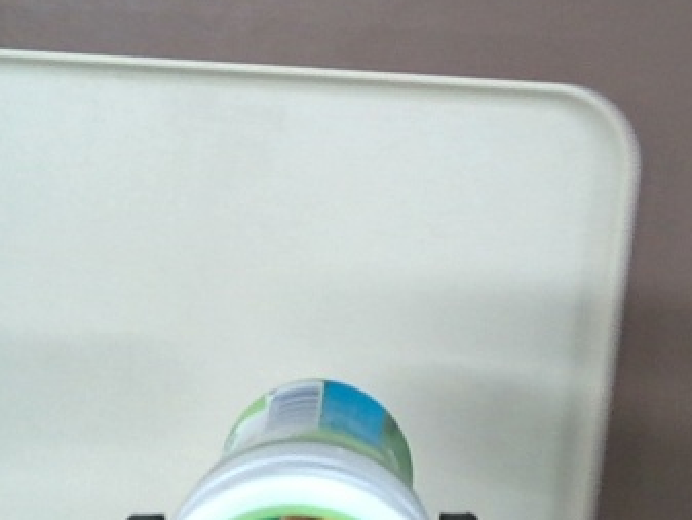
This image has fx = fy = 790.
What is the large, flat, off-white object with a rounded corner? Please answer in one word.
Tray
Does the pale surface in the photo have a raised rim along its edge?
Yes, the pale surface has a raised rim along its edge.
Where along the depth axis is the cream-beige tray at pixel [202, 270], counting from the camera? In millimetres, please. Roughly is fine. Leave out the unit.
354
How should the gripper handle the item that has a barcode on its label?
It should grasp the item firmly around its sides and keep it steady, without squeezing hard enough to deform it.
